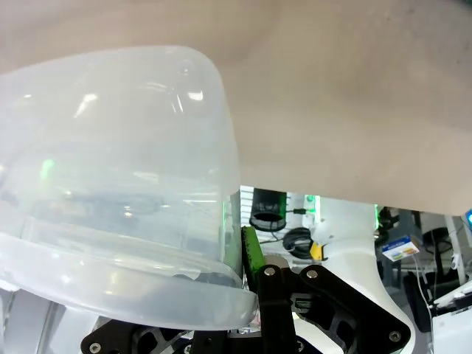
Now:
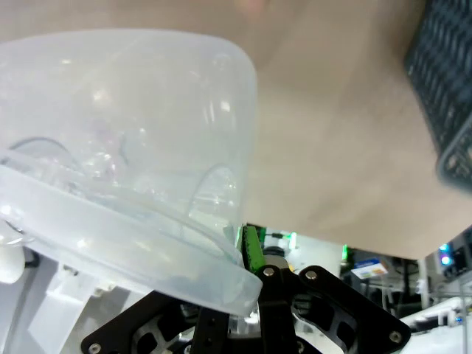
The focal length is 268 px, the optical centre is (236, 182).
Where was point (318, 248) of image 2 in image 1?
[348, 217]
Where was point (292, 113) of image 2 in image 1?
[289, 25]
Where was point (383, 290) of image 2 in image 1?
[416, 273]
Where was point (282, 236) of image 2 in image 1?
[305, 211]
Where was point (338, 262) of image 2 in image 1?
[371, 234]
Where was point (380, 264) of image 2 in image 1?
[411, 243]
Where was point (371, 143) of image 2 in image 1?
[388, 54]
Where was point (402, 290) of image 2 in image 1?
[435, 270]
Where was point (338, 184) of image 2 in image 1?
[361, 117]
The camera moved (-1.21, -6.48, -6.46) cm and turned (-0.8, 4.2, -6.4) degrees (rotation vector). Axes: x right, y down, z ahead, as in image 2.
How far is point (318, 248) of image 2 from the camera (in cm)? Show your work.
Same point in image 1: (348, 217)
Lens distortion: too large to triangulate
Estimated depth ≈ 56.9 cm
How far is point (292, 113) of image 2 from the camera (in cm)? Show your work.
Same point in image 1: (289, 25)
Lens distortion: too large to triangulate
Estimated depth ≈ 27.5 cm
